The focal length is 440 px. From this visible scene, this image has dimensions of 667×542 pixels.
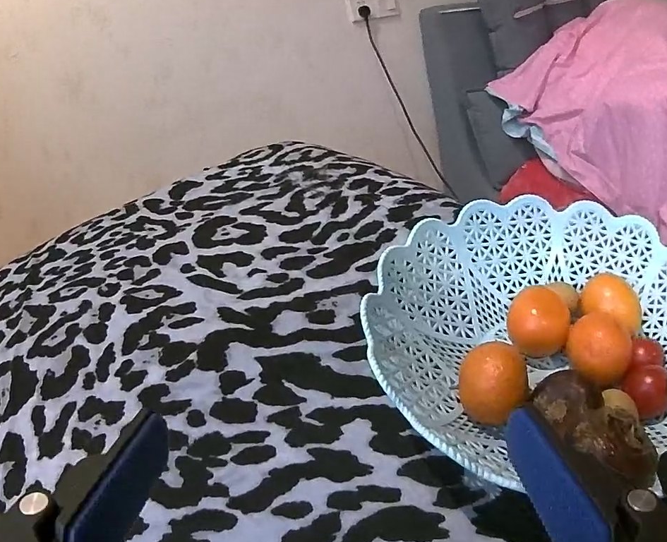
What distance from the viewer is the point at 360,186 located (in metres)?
0.45

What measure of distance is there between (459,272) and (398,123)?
1235mm

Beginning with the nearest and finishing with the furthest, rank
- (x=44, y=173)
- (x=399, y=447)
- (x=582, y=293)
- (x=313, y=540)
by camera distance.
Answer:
(x=313, y=540) < (x=399, y=447) < (x=582, y=293) < (x=44, y=173)

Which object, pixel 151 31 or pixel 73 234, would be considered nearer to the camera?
pixel 73 234

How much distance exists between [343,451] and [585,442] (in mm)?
120

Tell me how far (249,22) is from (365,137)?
0.53m

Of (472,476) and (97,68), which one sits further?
(97,68)

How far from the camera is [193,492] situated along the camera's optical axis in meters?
0.20

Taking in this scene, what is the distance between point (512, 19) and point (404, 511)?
4.633 ft

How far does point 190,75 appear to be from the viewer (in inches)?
42.70

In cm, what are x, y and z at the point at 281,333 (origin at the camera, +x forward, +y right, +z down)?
(29.0, -3.5, 4.2)

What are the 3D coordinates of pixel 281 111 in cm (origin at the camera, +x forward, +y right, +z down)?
(123.1, -15.5, -47.7)

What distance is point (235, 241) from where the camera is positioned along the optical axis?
0.40 m

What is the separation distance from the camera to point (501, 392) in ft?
0.59

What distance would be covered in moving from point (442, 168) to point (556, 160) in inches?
18.70

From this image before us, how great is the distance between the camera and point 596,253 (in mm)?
261

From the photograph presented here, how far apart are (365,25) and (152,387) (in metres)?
1.29

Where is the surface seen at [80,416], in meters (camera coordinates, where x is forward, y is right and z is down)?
(0.253, -0.176, 0.099)

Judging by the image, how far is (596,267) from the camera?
0.846 feet

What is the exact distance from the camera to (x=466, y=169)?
139.4 cm

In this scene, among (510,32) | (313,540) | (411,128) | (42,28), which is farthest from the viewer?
(411,128)

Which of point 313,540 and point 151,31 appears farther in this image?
point 151,31

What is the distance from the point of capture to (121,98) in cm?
103.2
